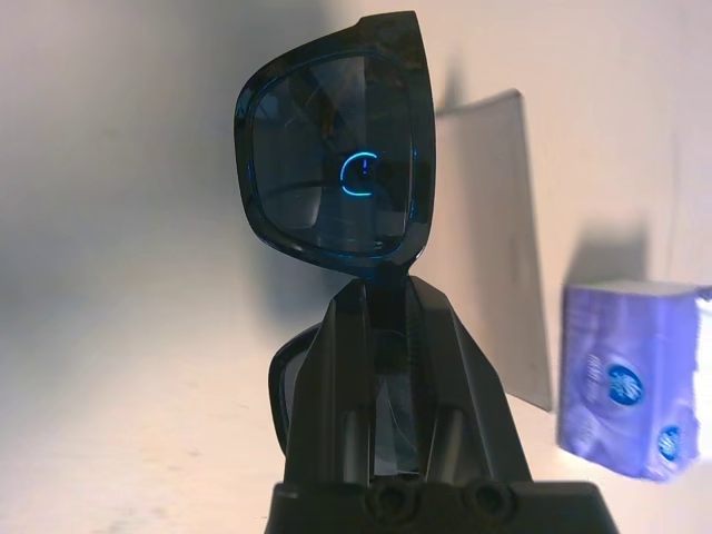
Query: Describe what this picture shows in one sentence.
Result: A black gripper holds a pair of dark sunglasses by the middle above a pale surface, with a flat greyish panel and a purple package with blue round logos to the right.
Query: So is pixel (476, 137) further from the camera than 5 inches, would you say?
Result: yes
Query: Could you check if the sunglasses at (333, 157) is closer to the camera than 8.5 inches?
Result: yes
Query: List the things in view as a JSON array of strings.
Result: ["dark sunglasses", "black gripper", "purple package with blue round logos", "flat greyish panel", "pale surface"]
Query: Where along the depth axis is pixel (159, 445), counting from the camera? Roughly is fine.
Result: about 7 inches
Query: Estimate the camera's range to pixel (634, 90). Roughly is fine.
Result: about 14 inches
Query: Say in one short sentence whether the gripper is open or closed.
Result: The gripper is closed on the bridge of the sunglasses.
